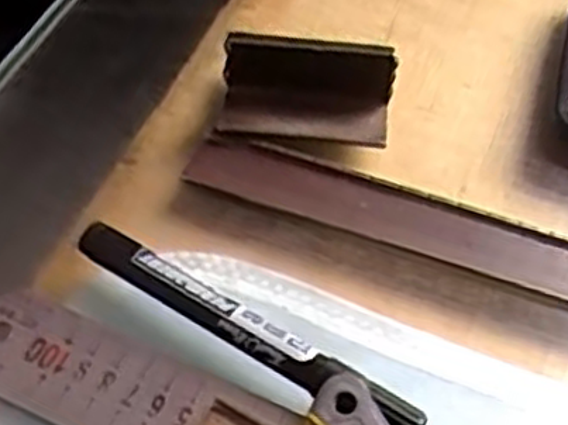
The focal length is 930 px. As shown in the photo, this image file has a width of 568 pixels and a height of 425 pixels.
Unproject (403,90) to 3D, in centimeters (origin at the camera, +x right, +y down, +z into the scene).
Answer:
(5.3, -5.4, 41.0)

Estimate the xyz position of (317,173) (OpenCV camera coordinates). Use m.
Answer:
(0.013, -0.015, 0.370)

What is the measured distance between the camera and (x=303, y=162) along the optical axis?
0.374 meters

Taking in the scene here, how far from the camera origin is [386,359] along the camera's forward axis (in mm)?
332

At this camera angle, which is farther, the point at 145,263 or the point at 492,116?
the point at 492,116

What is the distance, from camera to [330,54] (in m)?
0.379

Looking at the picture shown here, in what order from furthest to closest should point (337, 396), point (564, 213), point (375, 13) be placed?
point (375, 13)
point (564, 213)
point (337, 396)

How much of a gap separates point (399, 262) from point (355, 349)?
0.125ft

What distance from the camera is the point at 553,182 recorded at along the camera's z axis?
0.370 metres

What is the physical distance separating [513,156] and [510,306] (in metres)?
0.073

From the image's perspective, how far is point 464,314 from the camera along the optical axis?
33.9 cm

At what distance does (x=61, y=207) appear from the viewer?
36.8cm

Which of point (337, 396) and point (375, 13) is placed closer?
point (337, 396)

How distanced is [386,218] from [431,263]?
2.5 centimetres

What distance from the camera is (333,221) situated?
357 mm

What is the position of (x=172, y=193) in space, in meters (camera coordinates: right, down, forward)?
(-0.044, -0.008, 0.375)

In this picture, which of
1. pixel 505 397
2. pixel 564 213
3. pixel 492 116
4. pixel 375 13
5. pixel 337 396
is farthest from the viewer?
pixel 375 13

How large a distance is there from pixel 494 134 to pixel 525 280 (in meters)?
0.077

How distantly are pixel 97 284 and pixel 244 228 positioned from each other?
0.059 m

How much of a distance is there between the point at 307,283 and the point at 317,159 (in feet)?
0.175

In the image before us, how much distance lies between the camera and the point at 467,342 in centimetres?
33.5

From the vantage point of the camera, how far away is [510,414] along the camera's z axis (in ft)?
1.050

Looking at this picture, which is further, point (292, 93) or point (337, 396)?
point (292, 93)
